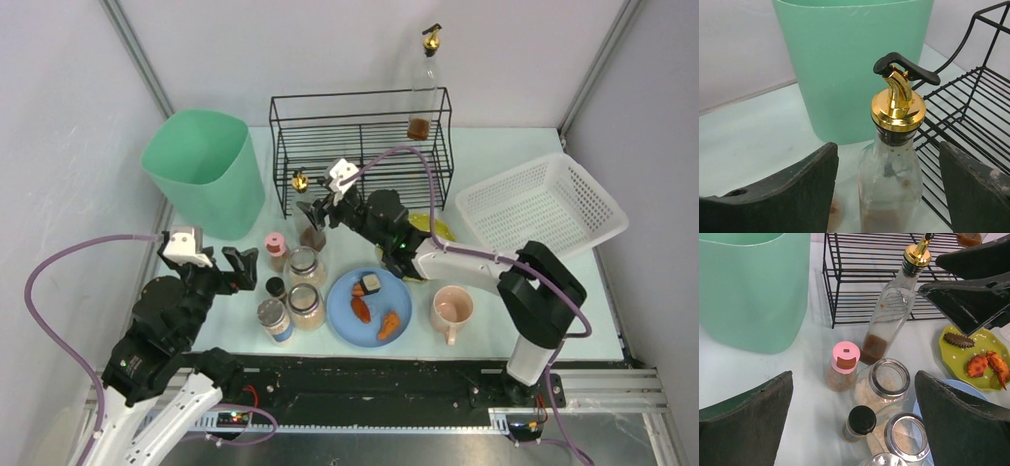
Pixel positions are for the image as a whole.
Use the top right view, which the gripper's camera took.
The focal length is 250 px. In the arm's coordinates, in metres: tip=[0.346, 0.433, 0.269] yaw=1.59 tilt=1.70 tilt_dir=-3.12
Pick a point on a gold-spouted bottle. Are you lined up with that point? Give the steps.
Gold-spouted bottle: at (890, 175)
Spot straight below the gripper: (883, 195)
Error right in the picture ≈ 0.004 m
Error up in the picture ≈ 0.006 m
Picture right, in the arm's axes = (cos(yaw), sin(yaw)) = (cos(1.59), sin(1.59)) = (-0.019, 1.000)
Picture up, in the arm's axes = (-sin(yaw), cos(yaw)) = (-1.000, -0.019)
Move = error right × picture right + error up × picture up = 0.004 × (-0.019, 1.000) + 0.006 × (-1.000, -0.019) = (-0.006, 0.004) m
New position = tip + move = (0.346, 0.433) + (-0.006, 0.004) = (0.340, 0.437) m
Distance to move = √((-0.006)² + 0.004²) = 0.007 m
Lined up (within 0.02 m)? 0.007 < 0.02, so yes
